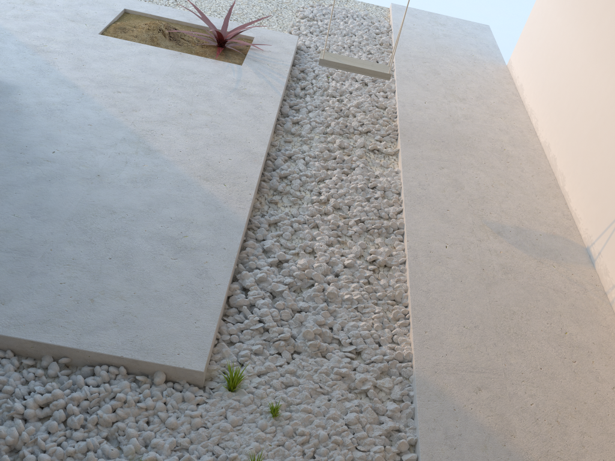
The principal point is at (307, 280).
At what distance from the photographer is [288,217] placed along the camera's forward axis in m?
2.81

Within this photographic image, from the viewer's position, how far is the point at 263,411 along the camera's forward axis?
1.96 metres

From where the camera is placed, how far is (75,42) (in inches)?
140

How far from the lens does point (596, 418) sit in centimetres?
219

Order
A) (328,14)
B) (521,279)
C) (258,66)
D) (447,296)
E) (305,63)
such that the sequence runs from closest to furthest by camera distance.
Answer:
(447,296) < (521,279) < (258,66) < (305,63) < (328,14)

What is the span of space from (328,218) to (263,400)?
3.90 feet

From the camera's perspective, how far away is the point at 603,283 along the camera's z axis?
283 cm

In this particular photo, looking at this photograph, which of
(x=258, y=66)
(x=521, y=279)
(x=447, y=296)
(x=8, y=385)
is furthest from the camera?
(x=258, y=66)

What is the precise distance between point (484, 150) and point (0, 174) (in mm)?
2940

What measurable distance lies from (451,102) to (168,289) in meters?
2.92

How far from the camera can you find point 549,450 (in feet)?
6.70

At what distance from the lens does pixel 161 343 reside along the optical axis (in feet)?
6.54

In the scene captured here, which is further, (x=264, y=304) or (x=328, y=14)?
(x=328, y=14)

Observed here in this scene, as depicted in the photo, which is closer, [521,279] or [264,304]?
[264,304]

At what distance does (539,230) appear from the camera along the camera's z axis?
3.09m

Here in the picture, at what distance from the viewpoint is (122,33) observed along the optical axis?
380 cm

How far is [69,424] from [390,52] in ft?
13.7

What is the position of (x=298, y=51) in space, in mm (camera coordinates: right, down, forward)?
(-72, -1887, 4363)

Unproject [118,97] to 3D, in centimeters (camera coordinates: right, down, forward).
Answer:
(-113, -109, 317)

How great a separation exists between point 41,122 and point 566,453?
2.98m

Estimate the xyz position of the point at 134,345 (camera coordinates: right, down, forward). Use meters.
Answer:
(-0.64, 0.24, 1.97)

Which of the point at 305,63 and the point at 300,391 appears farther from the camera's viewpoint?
the point at 305,63

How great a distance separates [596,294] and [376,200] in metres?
1.27
